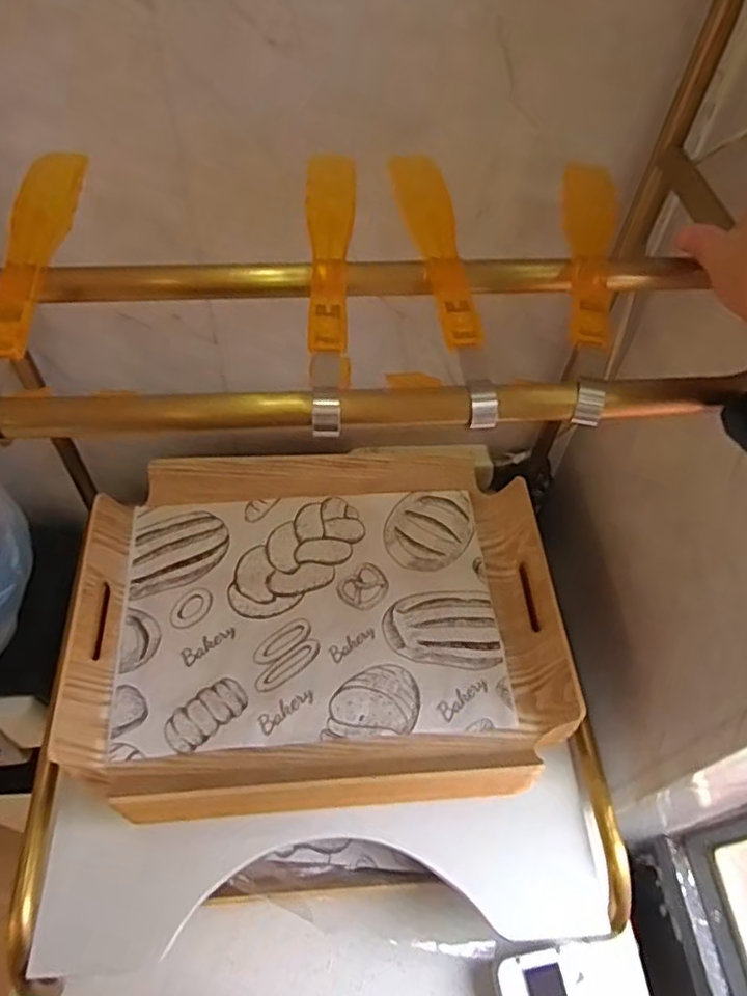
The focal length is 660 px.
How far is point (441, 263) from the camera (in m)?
0.36
